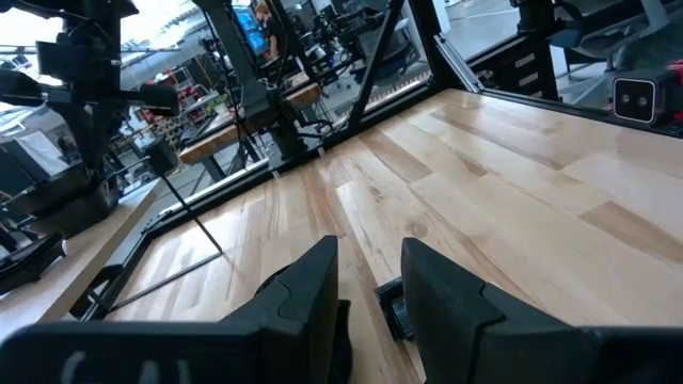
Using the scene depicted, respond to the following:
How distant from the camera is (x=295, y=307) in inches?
2.47

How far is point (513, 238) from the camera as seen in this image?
0.305 m

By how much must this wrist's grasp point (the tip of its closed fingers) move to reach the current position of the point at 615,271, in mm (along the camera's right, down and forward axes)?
(179, 34, 129)

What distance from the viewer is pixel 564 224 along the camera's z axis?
11.51 inches

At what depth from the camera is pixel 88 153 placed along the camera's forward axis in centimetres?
40.3

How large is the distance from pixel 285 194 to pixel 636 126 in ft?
1.698

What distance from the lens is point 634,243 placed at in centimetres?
24.9

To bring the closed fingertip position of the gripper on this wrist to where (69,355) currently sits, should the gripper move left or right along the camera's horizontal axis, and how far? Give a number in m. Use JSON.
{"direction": "left", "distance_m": 0.038}

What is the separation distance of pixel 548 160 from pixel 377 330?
0.258 metres

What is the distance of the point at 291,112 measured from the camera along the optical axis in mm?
731

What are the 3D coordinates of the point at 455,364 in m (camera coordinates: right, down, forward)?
(0.022, 0.034, 0.069)

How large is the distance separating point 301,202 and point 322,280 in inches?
20.62

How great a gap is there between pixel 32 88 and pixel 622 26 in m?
2.103

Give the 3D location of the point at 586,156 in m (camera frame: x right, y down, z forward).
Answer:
(0.246, -0.040, 0.347)

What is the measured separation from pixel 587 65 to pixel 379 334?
2.920m

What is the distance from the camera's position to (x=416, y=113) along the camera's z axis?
2.337 ft

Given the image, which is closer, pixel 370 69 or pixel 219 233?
pixel 219 233

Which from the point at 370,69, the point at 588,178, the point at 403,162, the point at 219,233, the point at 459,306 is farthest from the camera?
the point at 370,69

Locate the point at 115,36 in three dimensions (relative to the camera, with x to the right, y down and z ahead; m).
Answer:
(-0.280, -0.195, 0.419)

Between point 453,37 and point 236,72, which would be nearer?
point 236,72

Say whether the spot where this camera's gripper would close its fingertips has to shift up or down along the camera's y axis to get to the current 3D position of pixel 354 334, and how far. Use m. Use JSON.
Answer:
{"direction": "down", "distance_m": 0.101}

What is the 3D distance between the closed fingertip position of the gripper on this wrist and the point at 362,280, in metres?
0.251

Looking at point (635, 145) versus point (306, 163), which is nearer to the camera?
point (635, 145)

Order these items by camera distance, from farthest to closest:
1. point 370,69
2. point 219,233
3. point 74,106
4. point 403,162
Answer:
point 370,69
point 219,233
point 403,162
point 74,106

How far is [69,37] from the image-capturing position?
14.87 inches

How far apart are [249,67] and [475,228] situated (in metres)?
0.527

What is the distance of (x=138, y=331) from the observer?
3.4 cm
